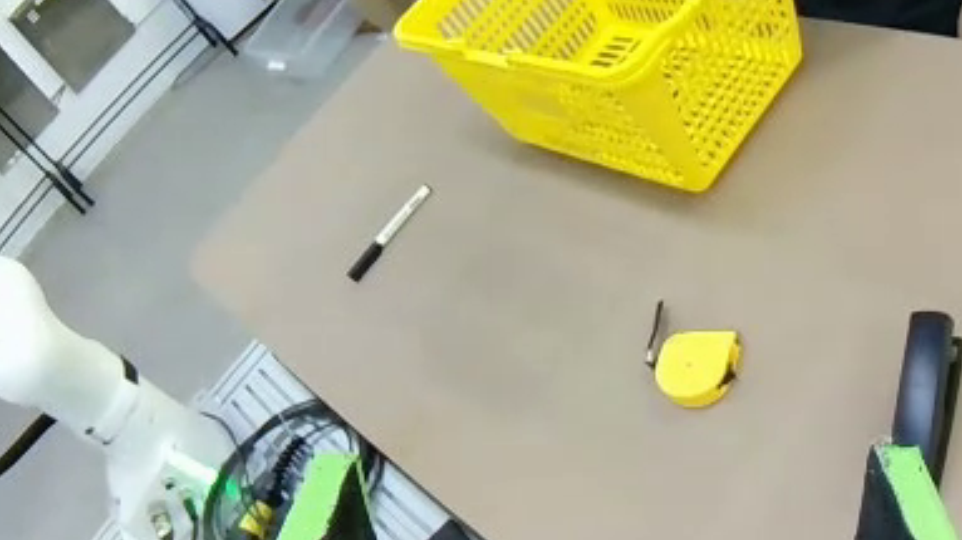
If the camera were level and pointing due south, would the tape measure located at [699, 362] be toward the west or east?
west
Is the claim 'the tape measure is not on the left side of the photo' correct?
yes
